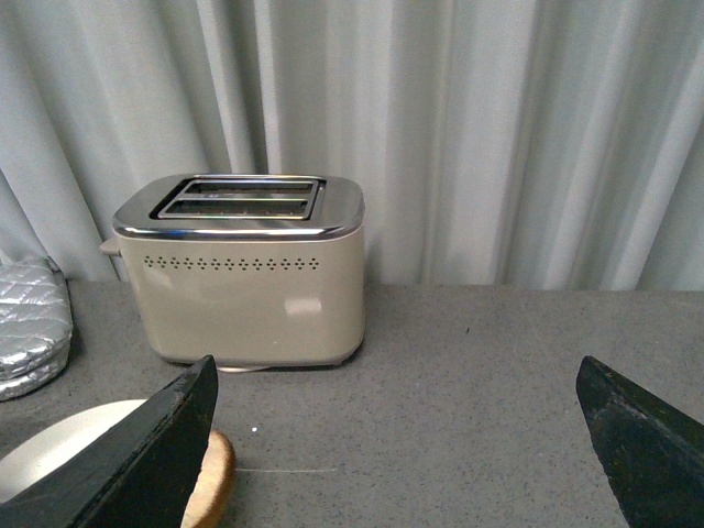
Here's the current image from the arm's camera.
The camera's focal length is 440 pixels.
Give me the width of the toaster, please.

approximately 0.233 m

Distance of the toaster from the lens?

approximately 0.414 m

